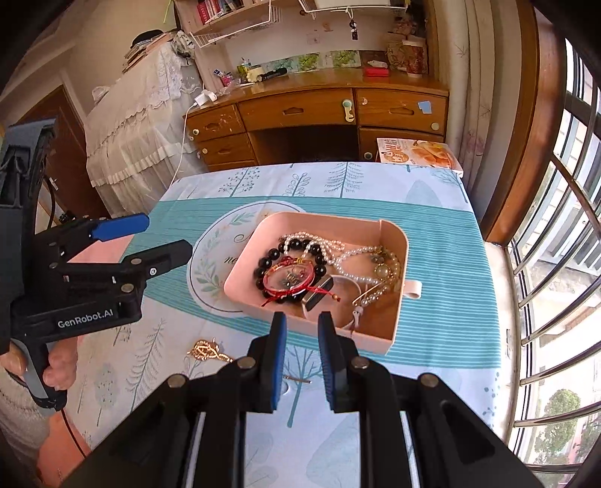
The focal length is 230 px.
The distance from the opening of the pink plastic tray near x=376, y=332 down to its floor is 0.045 m.
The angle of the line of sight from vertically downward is 41 degrees.
